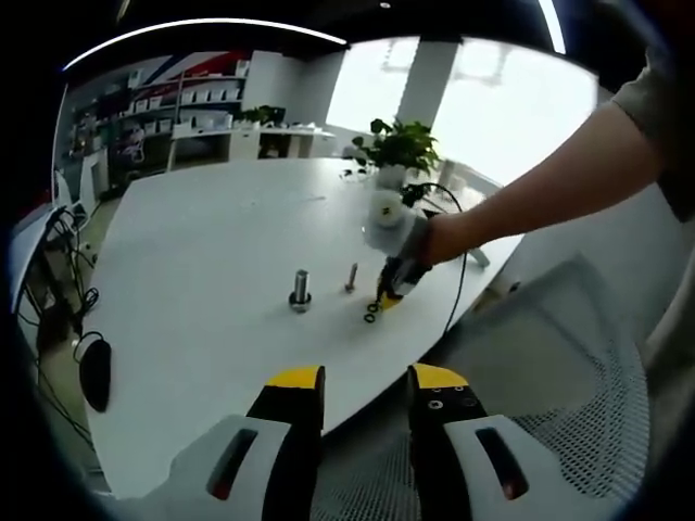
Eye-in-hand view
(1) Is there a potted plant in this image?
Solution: yes
